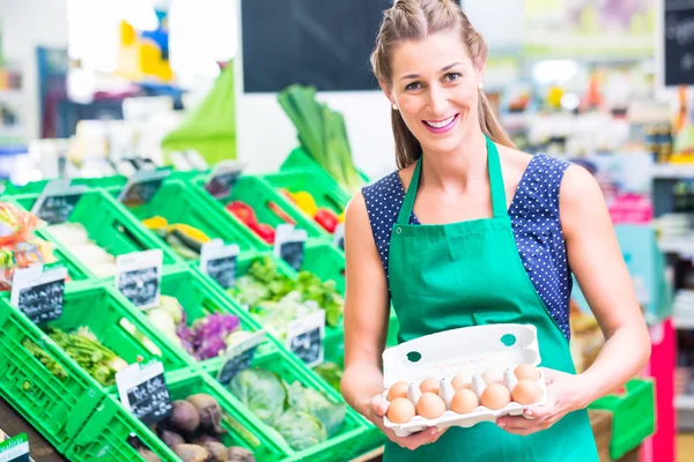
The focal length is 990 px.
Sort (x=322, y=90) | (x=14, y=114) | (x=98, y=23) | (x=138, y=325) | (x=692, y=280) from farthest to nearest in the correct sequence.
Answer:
1. (x=98, y=23)
2. (x=14, y=114)
3. (x=692, y=280)
4. (x=322, y=90)
5. (x=138, y=325)

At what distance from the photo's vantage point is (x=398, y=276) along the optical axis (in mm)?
2029

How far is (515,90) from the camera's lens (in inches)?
294

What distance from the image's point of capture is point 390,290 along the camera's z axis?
6.84ft

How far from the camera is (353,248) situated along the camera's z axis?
211 cm

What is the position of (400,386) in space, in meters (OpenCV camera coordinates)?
(0.10, 0.29, 1.82)

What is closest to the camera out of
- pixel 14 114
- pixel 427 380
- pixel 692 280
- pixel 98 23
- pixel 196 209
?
pixel 427 380

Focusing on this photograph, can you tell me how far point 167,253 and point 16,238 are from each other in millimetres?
642

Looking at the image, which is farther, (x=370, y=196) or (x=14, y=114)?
(x=14, y=114)

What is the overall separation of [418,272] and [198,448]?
0.87 metres

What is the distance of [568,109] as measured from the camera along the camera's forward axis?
739cm

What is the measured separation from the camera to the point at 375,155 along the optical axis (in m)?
4.91

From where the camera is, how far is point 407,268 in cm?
202

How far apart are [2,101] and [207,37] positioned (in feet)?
17.0

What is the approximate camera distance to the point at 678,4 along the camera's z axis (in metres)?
6.76

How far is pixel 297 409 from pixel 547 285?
114cm

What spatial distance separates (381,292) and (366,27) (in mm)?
2916

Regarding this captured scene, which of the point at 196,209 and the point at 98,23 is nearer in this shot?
the point at 196,209

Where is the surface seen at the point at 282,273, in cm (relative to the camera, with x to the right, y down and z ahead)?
(-23, 15, 354)

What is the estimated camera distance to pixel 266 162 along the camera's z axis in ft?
14.8

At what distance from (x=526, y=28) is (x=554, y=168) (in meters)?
6.03

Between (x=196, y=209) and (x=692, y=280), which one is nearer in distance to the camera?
(x=196, y=209)

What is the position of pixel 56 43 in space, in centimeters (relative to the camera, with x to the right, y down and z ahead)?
(-312, -202, 1061)
